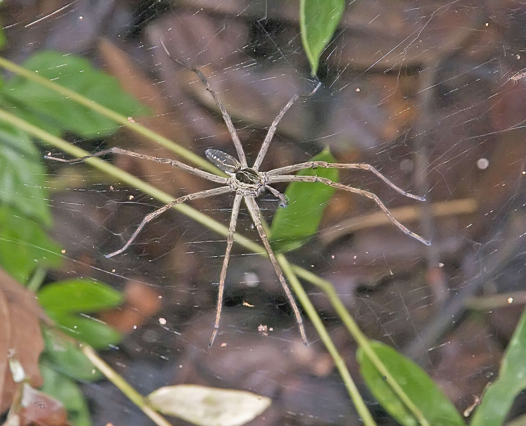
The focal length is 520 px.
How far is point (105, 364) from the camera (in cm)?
10.4
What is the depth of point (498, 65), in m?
0.099
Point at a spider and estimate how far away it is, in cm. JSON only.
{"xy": [249, 190], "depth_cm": 10.2}
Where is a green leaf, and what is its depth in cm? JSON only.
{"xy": [65, 106], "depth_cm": 10.2}
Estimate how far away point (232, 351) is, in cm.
10.4
